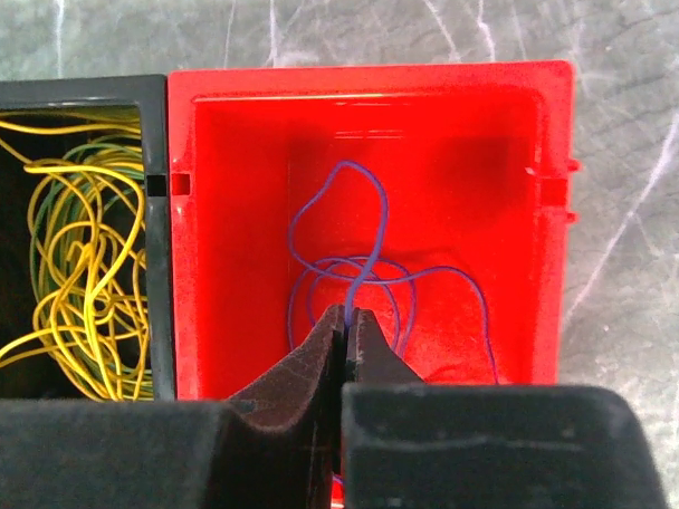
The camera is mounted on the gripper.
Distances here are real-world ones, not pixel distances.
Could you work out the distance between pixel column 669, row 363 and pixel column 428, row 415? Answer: 21.3cm
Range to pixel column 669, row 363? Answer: 19.4cm
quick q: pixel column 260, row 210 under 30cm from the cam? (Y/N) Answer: Y
